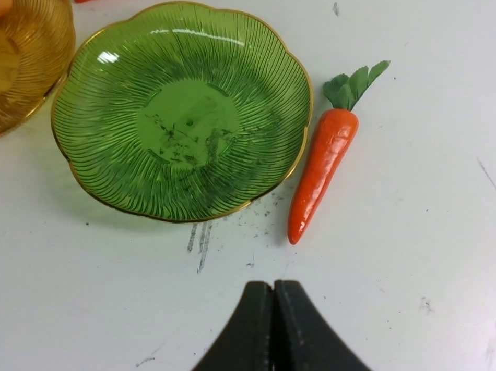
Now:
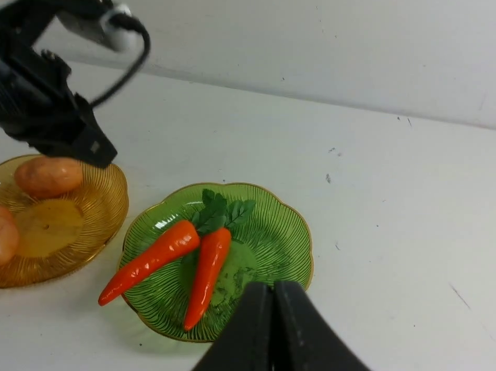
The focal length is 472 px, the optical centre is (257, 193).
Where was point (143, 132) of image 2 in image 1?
out of view
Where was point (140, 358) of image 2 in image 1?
[88, 241]
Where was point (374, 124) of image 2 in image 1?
out of view
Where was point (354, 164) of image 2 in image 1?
out of view
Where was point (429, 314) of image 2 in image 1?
[447, 196]
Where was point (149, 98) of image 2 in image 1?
out of view
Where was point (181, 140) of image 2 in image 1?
out of view
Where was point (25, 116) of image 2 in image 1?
moved
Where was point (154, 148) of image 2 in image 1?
out of view
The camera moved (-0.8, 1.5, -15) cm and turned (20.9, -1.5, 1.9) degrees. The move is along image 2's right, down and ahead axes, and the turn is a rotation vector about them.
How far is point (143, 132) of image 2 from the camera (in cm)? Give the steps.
In image 1: out of view, so can't triangulate
Depth: about 84.2 cm
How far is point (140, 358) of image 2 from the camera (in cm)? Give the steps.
In image 1: (88, 241)
Lens distortion: small
Corrected for the turn = (88, 241) rotated by (-20.9, 1.5, -1.9) degrees = (88, 435)
Shift in y = 435 - 358 = 77 px
Pixels from centre = 435 - 193 = 242 px
Depth = (focal length * move down - pixels from centre * move ahead) / shift = (472 * 1.5 - 242 * (-15)) / 77 = (708 - (-3630)) / 77 = 4338 / 77 = 56.3 cm
